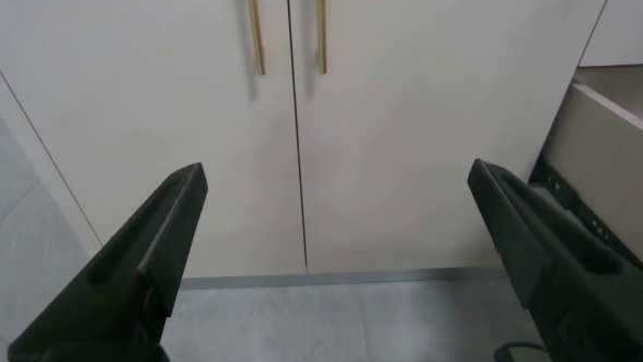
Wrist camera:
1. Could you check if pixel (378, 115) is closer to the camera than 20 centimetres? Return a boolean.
false
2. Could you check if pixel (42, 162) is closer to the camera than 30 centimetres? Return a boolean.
false
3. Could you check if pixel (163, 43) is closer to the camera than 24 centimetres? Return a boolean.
false
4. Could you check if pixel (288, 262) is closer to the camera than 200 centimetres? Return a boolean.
true
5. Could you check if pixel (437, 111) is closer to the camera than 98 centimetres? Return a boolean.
true
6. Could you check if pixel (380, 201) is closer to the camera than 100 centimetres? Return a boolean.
true
